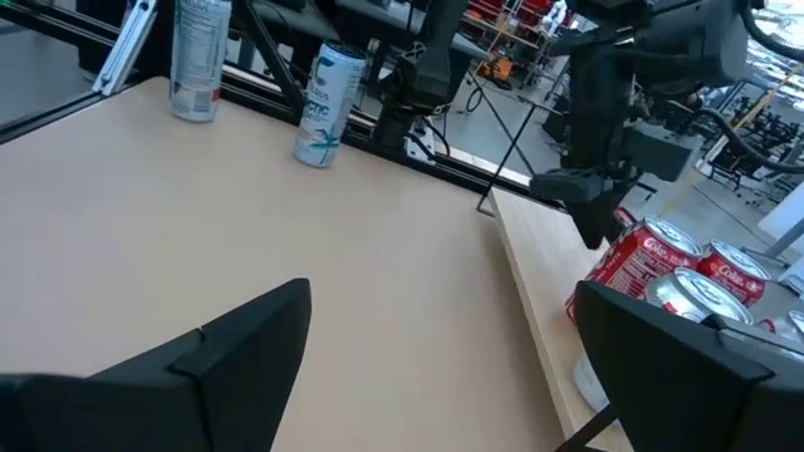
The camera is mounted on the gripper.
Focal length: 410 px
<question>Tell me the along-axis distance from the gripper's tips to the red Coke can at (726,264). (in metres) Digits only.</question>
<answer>0.232</answer>
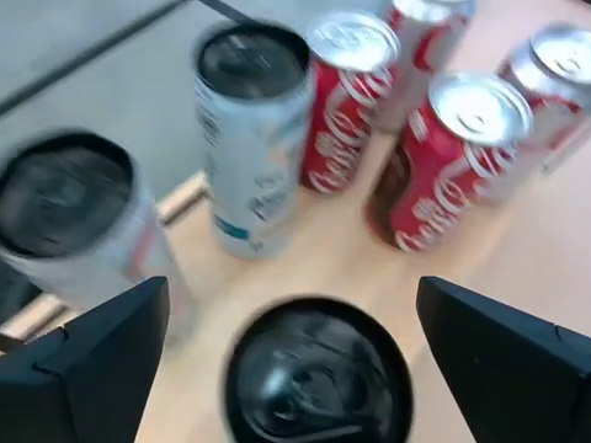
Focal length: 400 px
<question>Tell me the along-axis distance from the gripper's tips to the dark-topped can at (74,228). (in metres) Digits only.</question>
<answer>0.035</answer>
